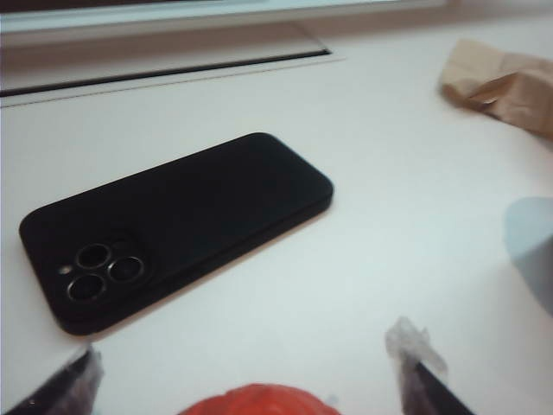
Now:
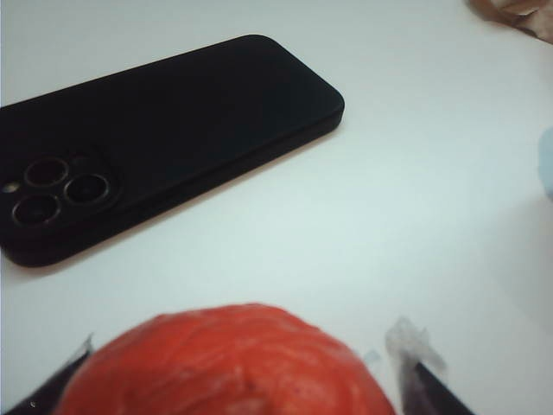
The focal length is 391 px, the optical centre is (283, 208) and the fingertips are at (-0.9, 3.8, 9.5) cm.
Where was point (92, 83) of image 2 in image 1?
[125, 180]
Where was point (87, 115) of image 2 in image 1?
[124, 207]
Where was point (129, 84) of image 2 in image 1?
[156, 180]
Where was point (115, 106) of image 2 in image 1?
[146, 199]
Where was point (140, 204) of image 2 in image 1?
[168, 280]
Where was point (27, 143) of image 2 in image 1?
[76, 232]
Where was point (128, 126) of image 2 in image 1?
[157, 215]
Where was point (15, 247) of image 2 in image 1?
[70, 319]
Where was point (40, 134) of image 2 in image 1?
[86, 224]
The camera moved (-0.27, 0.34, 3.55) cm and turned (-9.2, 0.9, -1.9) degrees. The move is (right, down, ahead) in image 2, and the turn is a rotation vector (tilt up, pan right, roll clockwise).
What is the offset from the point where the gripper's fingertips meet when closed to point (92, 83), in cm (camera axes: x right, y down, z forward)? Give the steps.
Same point in image 1: (125, 180)
Lens distortion: small
Without the rotation = (125, 180) rotated by (9.2, -0.9, 1.9) degrees = (116, 110)
Parallax in y = 110 - 83 = 27 px
Pixels from centre = 110 - 208 = -98 px
Depth = (focal length * move down - pixels from centre * move ahead) / parallax = (391 * 0.34 - (-98) * 3.55) / 27 = (132.94 - (-347.9)) / 27 = 480.84 / 27 = 17.8 cm
Right of the camera = (x - centre x) * depth / focal length = (92 - 283) * 17.8 / 391 = -8.7 cm
Down from the camera = (y - centre y) * depth / focal length = (83 - 208) * 17.8 / 391 = -5.7 cm
Offset = (right, down, depth) - fingertips = (-8.7, -5.7, 17.8) - (-0.9, 3.8, 9.5) = (-7.8, -9.5, 8.3) cm
Between the fingers? no
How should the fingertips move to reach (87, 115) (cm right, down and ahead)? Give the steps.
Same point in image 1: (124, 207)
Lens distortion: small
Without the rotation = (124, 207) rotated by (9.2, -0.9, 1.9) degrees = (116, 138)
Parallax in x = 116 - 87 = 29 px
Pixels from centre = 116 - 283 = -167 px
Depth = (focal length * move right - pixels from centre * move ahead) / parallax = (391 * (-0.27) - (-167) * 3.55) / 29 = (-105.57 - (-592.85)) / 29 = 487.28 / 29 = 16.8 cm
Right of the camera = (x - centre x) * depth / focal length = (87 - 283) * 16.8 / 391 = -8.4 cm
Down from the camera = (y - centre y) * depth / focal length = (115 - 208) * 16.8 / 391 = -4.0 cm
Offset = (right, down, depth) - fingertips = (-8.4, -4.0, 16.8) - (-0.9, 3.8, 9.5) = (-7.5, -7.8, 7.3) cm
Between the fingers? no
